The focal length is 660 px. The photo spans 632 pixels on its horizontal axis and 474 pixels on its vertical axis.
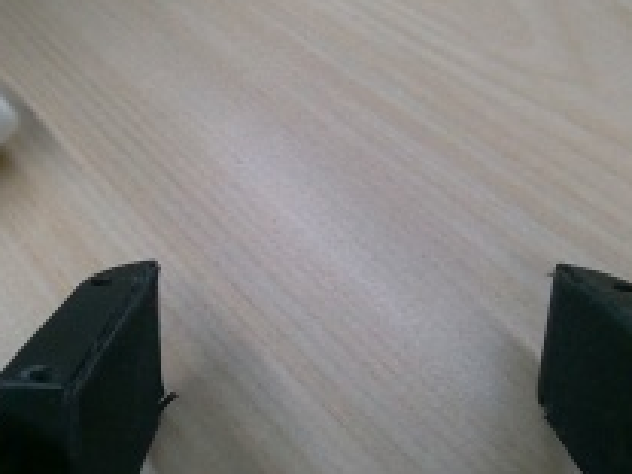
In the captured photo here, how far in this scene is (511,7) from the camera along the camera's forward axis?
0.505 ft

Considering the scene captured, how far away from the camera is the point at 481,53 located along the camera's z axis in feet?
0.480

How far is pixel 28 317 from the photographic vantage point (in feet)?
0.373

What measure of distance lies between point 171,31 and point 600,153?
0.312 feet

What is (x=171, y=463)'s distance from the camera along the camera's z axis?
0.101m

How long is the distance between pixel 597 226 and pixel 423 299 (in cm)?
3.6

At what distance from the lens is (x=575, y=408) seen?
0.275ft

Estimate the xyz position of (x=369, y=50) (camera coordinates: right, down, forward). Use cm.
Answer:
(1.1, -4.1, 14.7)

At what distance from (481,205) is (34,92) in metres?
0.096

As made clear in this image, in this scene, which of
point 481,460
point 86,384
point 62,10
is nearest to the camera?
point 86,384

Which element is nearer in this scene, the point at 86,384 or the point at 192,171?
the point at 86,384

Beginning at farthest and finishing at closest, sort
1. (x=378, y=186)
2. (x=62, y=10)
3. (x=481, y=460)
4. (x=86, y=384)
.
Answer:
(x=62, y=10)
(x=378, y=186)
(x=481, y=460)
(x=86, y=384)

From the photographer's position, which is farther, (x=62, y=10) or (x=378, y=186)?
(x=62, y=10)

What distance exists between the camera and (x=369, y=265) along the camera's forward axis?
0.393 ft

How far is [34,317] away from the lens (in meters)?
0.114

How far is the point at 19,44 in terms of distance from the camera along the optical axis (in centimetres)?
14.8

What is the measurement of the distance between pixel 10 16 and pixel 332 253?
97mm

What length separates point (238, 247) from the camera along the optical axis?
0.121 meters

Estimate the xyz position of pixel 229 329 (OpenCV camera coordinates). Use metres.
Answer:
(-0.015, 0.016, 0.113)

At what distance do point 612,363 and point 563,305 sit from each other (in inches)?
0.48

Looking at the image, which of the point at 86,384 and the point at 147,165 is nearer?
the point at 86,384

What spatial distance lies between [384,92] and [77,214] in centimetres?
6.7

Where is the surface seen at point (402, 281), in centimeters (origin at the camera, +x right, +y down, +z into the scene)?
(1.5, 0.8, 11.8)
